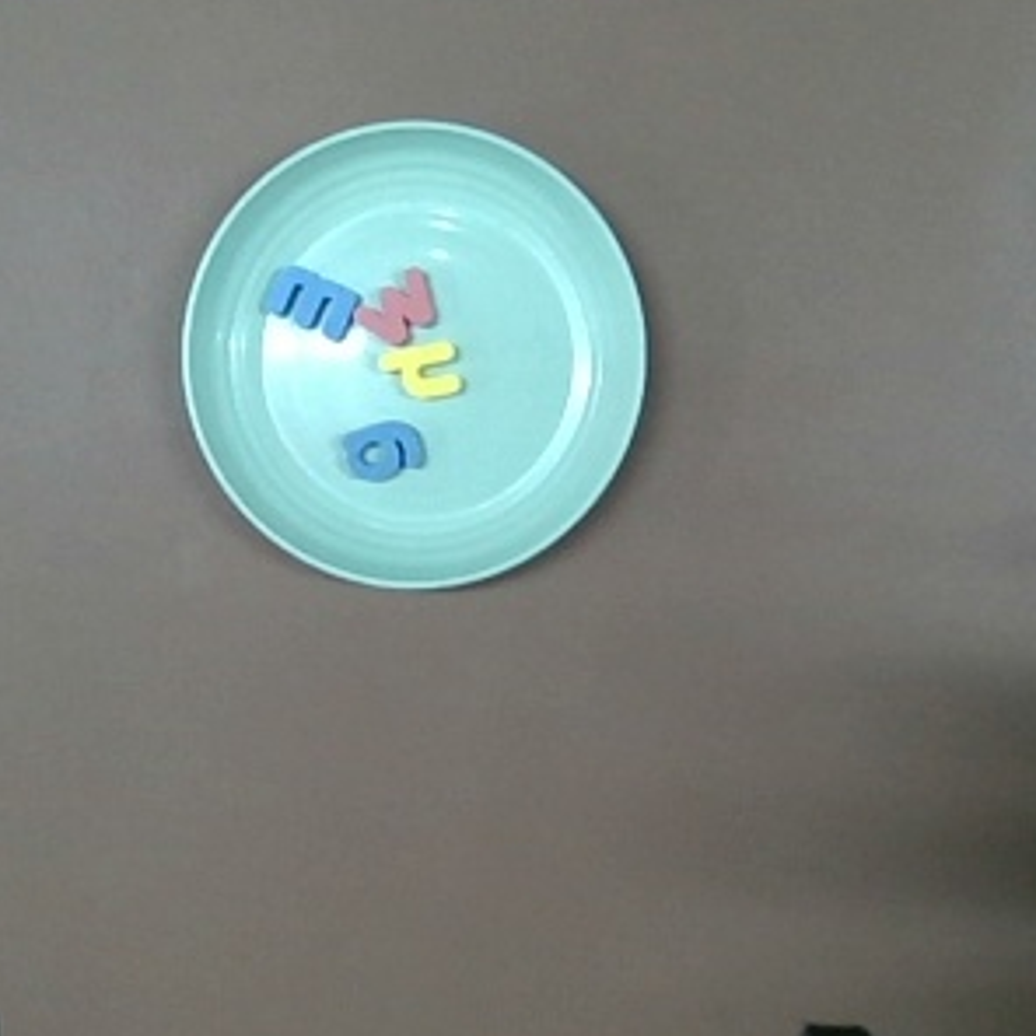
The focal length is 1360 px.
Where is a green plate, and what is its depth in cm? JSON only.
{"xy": [565, 477], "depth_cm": 59.5}
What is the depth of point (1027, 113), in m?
0.595
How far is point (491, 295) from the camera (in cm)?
60.0
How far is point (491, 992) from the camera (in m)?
0.635
